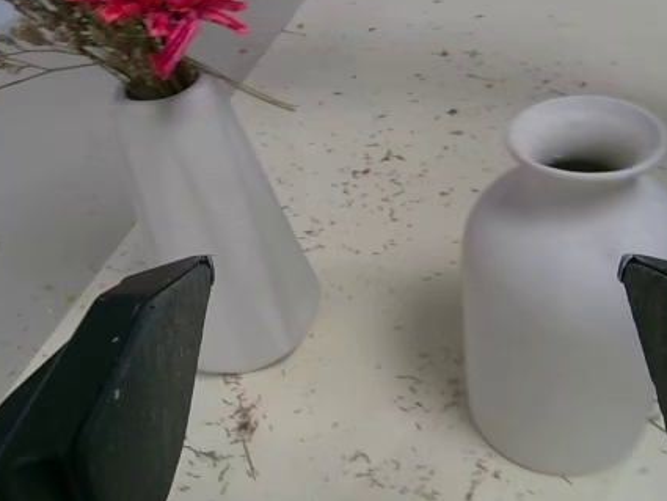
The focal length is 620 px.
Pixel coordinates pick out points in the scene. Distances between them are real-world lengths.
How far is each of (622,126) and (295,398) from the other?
0.553ft

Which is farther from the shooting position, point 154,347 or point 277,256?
point 277,256

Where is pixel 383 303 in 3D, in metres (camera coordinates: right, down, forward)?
(0.024, 0.026, 0.302)

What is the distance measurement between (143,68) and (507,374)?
0.513ft

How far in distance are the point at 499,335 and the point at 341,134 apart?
0.273m

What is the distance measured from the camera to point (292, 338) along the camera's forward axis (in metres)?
0.281

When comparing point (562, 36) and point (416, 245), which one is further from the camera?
point (562, 36)

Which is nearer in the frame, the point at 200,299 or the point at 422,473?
the point at 200,299

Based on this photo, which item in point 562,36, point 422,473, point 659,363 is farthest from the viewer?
point 562,36

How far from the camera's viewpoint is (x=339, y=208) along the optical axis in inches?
14.58

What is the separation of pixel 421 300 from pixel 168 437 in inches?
8.94

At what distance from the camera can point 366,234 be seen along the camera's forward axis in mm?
346

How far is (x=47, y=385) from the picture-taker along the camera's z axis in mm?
67

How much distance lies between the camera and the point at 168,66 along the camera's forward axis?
0.604 ft

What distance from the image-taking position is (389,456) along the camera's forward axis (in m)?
0.241

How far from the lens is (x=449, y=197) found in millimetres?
361

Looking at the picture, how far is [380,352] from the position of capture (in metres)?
0.279

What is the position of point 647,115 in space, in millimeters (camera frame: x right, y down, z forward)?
(90, -39, 173)

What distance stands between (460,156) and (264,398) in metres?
0.207

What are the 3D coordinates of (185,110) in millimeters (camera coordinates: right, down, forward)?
(-51, -49, 216)

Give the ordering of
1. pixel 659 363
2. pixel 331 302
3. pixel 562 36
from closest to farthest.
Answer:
1. pixel 659 363
2. pixel 331 302
3. pixel 562 36

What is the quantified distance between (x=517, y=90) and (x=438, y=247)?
0.189 metres

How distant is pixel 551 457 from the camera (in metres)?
0.215
